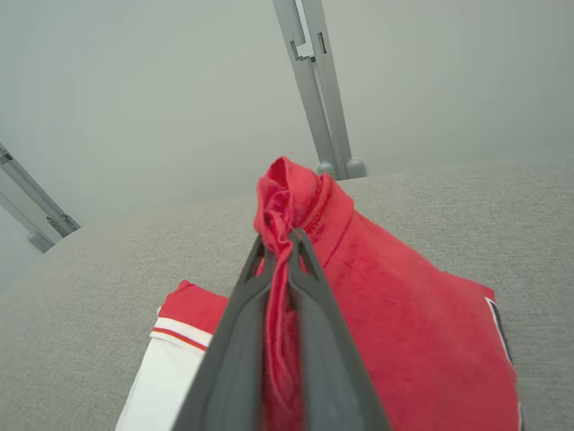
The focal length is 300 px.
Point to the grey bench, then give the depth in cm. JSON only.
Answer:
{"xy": [546, 227], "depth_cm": 24.4}

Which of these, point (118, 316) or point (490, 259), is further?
point (118, 316)

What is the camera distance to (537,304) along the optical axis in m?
0.200

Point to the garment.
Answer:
(396, 310)

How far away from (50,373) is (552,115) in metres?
0.839

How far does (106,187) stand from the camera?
0.929 m

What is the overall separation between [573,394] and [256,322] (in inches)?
7.86

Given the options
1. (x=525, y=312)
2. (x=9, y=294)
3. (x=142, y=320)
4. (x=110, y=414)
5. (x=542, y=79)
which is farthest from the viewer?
(x=542, y=79)

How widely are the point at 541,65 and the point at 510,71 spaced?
0.046 meters

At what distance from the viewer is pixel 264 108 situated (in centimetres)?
64.9

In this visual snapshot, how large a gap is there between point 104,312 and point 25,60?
76.7 cm

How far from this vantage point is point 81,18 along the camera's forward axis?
0.591 metres

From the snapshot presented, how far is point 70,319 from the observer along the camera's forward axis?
0.335 metres

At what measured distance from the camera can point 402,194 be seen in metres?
0.336

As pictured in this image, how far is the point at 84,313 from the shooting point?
33.5 centimetres

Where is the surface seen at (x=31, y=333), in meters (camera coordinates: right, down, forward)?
(-0.318, 0.147, 0.341)

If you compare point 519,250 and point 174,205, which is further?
point 174,205

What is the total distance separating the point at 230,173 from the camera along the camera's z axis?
2.579ft

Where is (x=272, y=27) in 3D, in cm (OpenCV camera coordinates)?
(-2.7, -34.9, 54.2)
